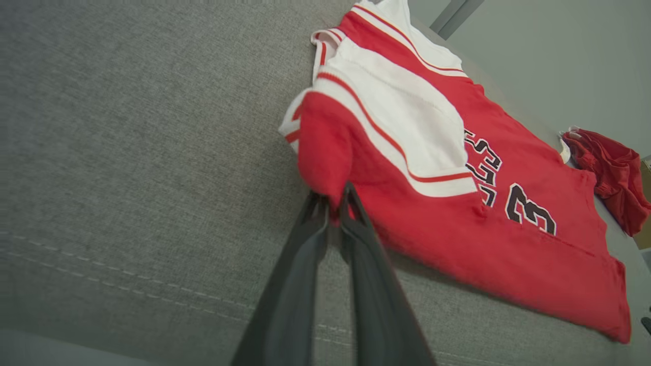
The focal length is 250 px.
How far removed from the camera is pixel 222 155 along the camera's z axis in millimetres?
130

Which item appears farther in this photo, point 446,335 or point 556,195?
point 556,195

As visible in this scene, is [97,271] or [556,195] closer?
[97,271]

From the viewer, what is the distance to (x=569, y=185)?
0.318 metres

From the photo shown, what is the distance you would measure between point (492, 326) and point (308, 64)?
0.235m

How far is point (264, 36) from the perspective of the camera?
0.175 m

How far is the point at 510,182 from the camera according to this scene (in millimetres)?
243

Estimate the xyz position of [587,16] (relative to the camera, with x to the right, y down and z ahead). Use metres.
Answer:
(0.686, -0.420, 0.600)

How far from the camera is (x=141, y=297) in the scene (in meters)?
0.102

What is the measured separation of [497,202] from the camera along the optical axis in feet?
0.711

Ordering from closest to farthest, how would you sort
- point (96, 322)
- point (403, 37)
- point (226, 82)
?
point (96, 322), point (226, 82), point (403, 37)

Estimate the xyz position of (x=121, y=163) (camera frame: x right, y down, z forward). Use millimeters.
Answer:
(-92, -5, 110)

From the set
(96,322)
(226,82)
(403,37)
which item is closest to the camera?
(96,322)

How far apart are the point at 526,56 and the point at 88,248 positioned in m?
0.999

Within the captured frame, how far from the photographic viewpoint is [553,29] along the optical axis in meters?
0.643

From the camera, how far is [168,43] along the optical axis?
0.454ft

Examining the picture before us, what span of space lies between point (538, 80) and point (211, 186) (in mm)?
1005

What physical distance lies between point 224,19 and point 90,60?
0.272ft

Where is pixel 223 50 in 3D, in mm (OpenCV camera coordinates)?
(-63, -78, 153)

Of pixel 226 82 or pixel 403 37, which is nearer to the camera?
pixel 226 82

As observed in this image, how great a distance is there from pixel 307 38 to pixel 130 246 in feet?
0.593

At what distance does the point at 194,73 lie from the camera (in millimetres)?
139

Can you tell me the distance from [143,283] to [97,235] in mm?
28
